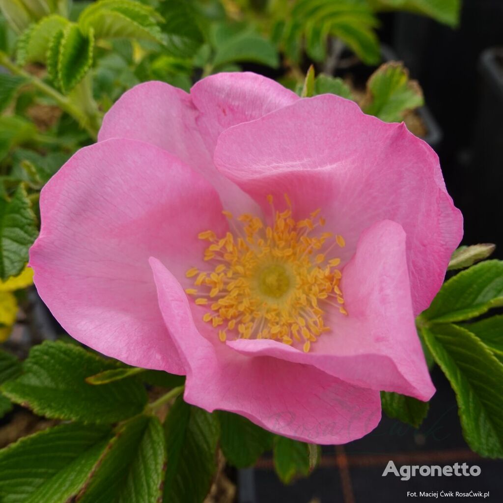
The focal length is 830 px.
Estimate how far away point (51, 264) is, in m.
0.153
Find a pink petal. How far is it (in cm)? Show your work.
Pixel: (349, 179)
Edges: (238, 125), (460, 237)
Apparent size = √((460 - 238)² + (237 - 125)²) = 249 px
Actual size ≈ 4.6 cm
Depth = focal length × actual size / apparent size = 830 × 4.6 / 249 = 15.3 cm
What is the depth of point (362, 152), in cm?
15.3
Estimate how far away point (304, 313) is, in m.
0.184
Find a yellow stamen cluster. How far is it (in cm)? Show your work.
Pixel: (270, 278)
Edges: (187, 293), (338, 265)
Apparent size = √((338 - 187)² + (293 - 265)²) = 154 px
Actual size ≈ 3.4 cm
Depth = focal length × actual size / apparent size = 830 × 3.4 / 154 = 18.3 cm
